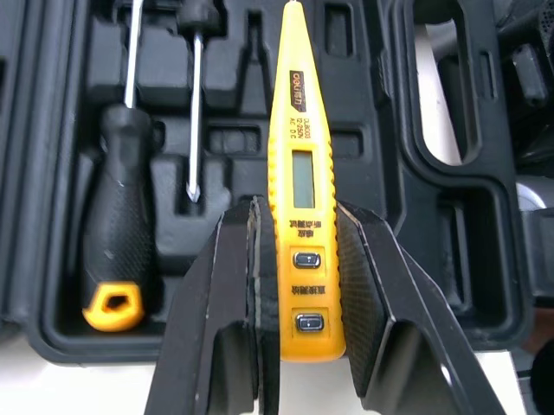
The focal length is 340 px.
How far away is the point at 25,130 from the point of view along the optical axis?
0.13 metres

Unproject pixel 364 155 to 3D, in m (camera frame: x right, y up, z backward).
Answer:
(0.039, 0.023, -0.151)

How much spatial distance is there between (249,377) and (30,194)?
115mm

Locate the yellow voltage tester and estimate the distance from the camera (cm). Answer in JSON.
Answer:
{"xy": [299, 130], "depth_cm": 9.9}

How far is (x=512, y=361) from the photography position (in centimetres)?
14.3

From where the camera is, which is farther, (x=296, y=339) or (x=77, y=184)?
(x=77, y=184)

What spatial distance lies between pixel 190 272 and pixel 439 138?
0.476 ft

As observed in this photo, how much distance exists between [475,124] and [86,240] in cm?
16.6

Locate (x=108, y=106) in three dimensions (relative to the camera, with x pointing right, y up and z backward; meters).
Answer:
(-0.071, 0.042, -0.143)

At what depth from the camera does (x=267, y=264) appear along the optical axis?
6.6 centimetres

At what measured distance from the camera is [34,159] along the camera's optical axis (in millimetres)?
130

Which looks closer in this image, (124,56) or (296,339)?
(296,339)

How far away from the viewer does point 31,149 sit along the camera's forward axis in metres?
0.13

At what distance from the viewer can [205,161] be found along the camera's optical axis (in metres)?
0.14

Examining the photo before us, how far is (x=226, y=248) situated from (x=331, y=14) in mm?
144

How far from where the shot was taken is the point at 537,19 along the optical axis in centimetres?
15.3

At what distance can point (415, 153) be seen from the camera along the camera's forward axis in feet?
0.47
